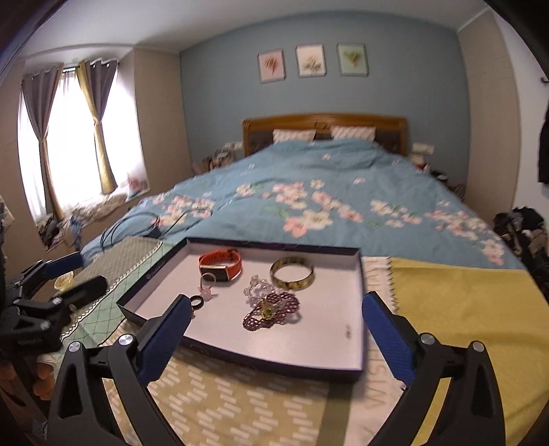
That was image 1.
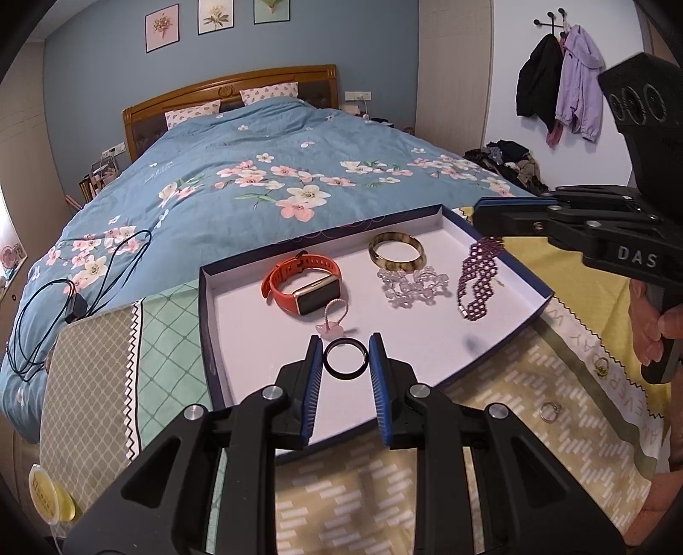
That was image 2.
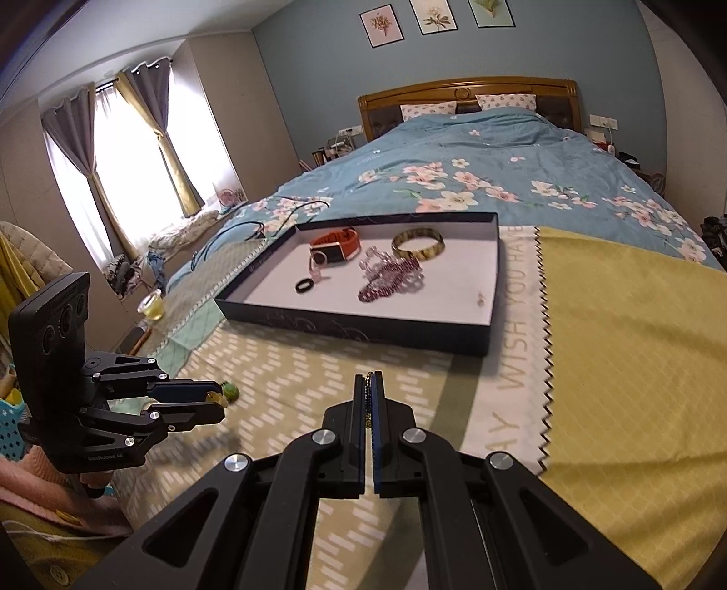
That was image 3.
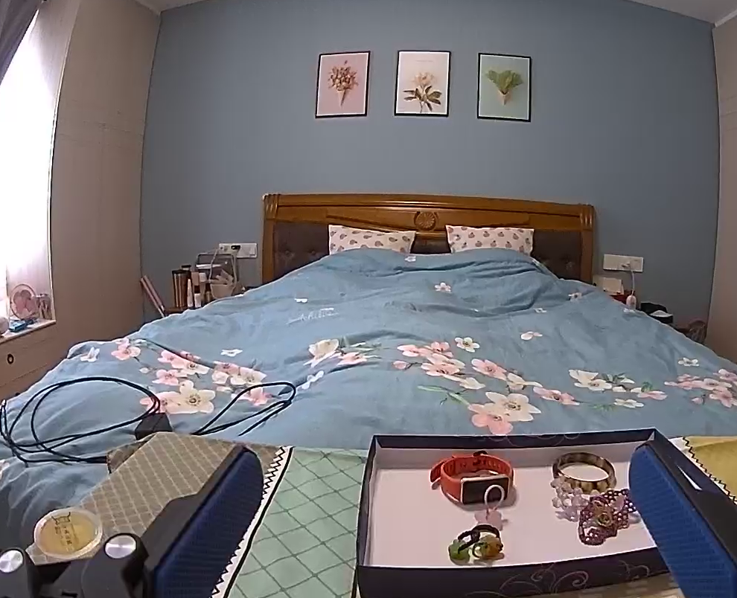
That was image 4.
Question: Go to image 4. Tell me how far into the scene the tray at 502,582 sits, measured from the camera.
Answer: 23.7 centimeters.

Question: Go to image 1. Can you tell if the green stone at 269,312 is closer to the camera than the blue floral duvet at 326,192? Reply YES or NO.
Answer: YES.

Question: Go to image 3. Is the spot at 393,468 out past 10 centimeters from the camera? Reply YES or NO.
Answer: NO.

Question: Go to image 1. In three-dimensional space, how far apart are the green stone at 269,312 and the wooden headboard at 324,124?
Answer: 214.0 centimeters.

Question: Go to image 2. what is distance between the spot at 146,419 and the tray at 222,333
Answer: 10.5 centimeters.

